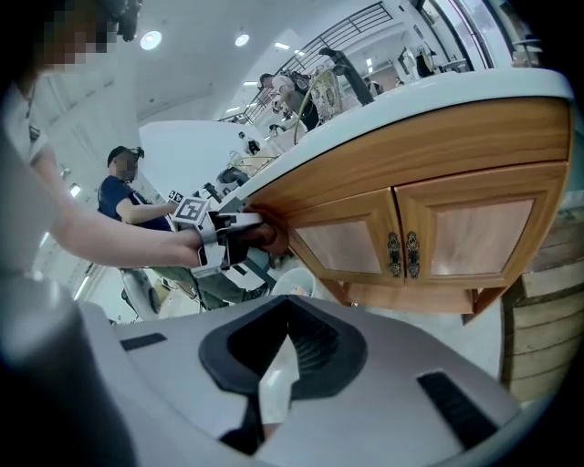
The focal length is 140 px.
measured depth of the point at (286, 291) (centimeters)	75
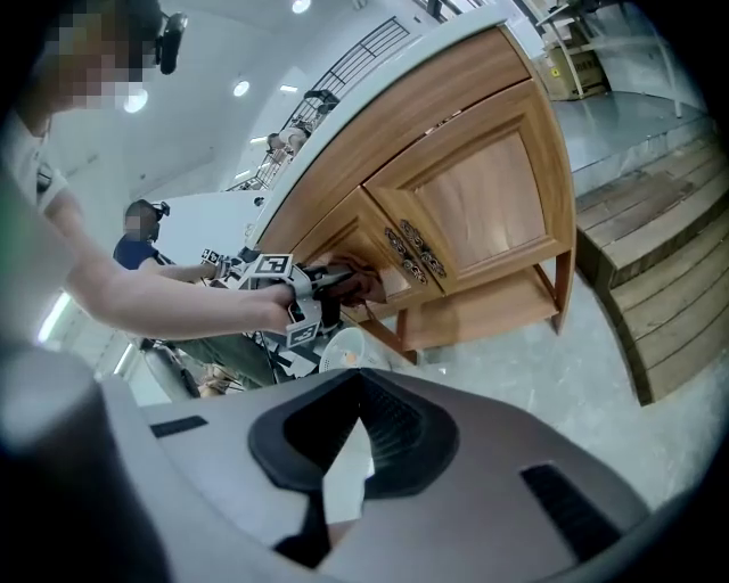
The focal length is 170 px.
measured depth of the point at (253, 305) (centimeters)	23
